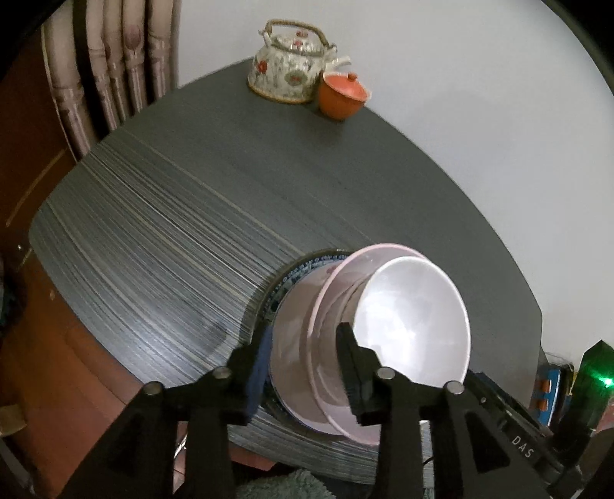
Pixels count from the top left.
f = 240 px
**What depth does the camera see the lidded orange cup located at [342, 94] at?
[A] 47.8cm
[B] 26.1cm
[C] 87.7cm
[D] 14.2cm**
[B]

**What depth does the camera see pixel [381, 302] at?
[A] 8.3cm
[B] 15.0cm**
[B]

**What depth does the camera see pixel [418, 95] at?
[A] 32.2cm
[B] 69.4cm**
[A]

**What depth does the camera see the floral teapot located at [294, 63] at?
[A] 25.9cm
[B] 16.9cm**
[A]

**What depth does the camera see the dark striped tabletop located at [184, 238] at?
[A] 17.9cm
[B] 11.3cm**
[A]

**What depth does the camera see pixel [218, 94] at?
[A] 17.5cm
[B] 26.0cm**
[B]

